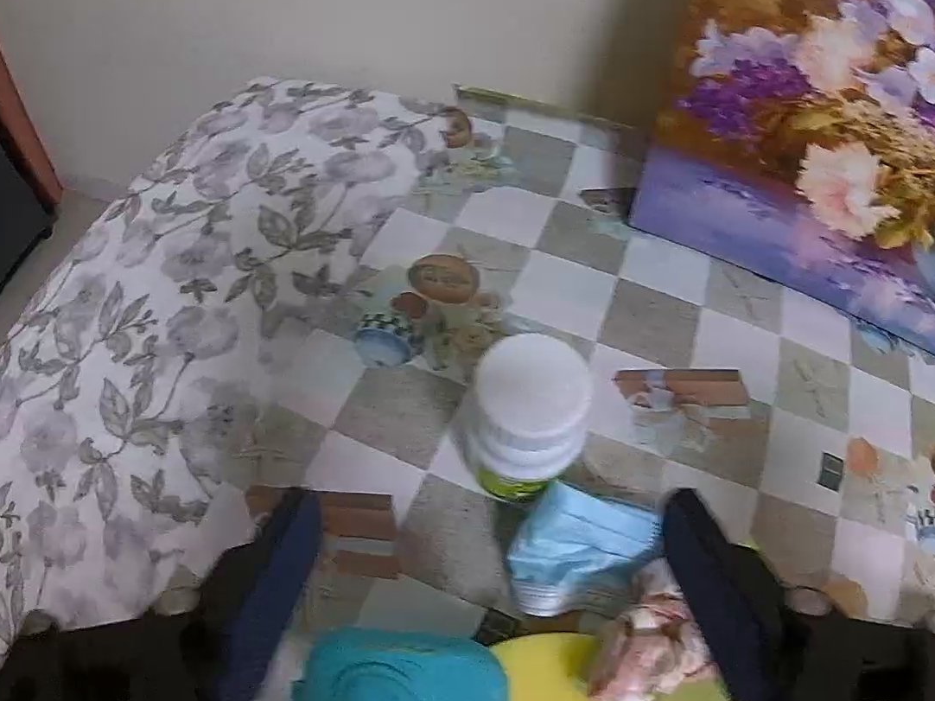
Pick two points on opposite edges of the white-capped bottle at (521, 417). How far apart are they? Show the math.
Real size ≈ 7.3 cm
Edges: (511, 485), (535, 332)
Size in pixels = √((535 - 511)² + (485 - 332)²) = 155 px
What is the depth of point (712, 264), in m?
0.390
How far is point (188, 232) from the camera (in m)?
0.407
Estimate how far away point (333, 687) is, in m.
0.168
